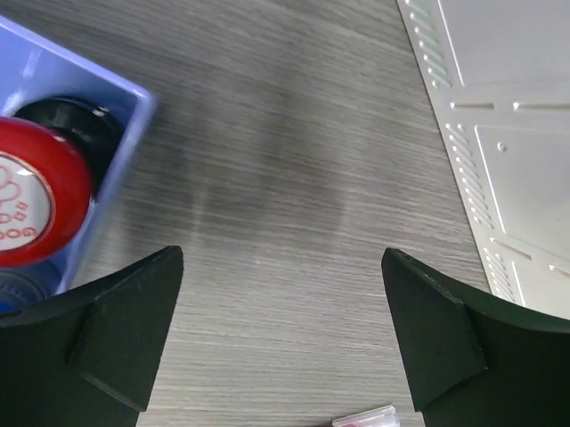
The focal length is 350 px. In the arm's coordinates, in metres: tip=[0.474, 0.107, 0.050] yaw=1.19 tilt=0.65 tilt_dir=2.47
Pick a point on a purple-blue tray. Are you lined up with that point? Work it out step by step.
Purple-blue tray: pixel (38, 70)
Where the gripper would land if lowered vertically: (268, 233)
Offset right in the picture ≈ -0.091 m
Offset up in the picture ≈ 0.074 m
Picture right, in the arm's axes = (cos(yaw), sin(yaw)) = (cos(1.19), sin(1.19)) = (0.372, 0.928)
Picture up, in the arm's axes = (-sin(yaw), cos(yaw)) = (-0.928, 0.372)
Move = offset right * picture right + offset up * picture up = -0.091 * (0.372, 0.928) + 0.074 * (-0.928, 0.372) = (-0.103, -0.057) m
Target = tip + move = (0.474, 0.107) + (-0.103, -0.057) = (0.371, 0.050) m
Length of the move = sqrt((-0.103)^2 + (-0.057)^2) = 0.118 m
Lined up (within 0.02 m)? 0.118 >= 0.02, so no
